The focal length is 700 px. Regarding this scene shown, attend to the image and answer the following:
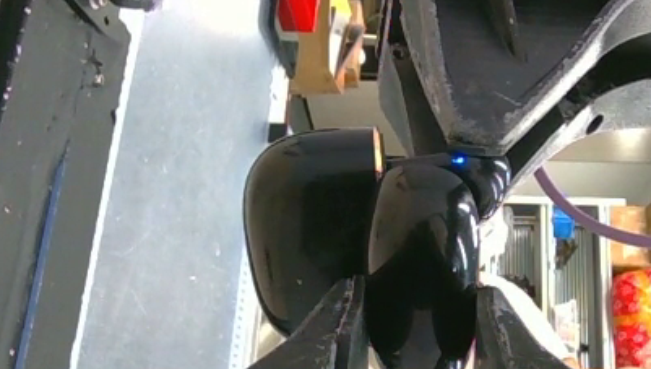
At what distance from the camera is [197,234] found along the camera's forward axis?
28.04 inches

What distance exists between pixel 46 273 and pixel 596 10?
37.4cm

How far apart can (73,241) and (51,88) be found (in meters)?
0.099

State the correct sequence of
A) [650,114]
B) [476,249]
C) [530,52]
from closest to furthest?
[476,249] < [530,52] < [650,114]

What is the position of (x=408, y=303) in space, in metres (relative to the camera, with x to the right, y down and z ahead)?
(0.016, 0.022, 0.129)

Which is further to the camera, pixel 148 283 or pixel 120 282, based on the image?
pixel 148 283

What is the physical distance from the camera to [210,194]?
29.72 inches

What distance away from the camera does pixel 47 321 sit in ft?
1.486

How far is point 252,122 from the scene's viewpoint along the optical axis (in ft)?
2.936

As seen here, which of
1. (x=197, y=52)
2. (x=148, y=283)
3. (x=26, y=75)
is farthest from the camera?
(x=197, y=52)

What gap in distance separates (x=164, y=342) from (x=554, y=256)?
11.902 ft

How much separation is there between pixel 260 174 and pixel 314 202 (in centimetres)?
1.3

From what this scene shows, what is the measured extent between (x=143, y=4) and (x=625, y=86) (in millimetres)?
407

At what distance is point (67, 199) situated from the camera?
1.555 feet

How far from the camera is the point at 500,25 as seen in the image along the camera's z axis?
176mm

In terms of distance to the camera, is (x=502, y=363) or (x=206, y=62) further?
(x=206, y=62)

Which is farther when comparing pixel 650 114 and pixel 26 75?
pixel 26 75

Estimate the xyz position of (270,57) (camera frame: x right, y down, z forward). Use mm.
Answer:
(-71, -169, 967)

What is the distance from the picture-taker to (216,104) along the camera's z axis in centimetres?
76.4

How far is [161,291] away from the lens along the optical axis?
2.058 ft

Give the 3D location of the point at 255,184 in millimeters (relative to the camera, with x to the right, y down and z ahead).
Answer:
(-14, 0, 148)

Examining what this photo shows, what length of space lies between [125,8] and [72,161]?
13.9 centimetres

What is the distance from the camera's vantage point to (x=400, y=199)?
0.129 m
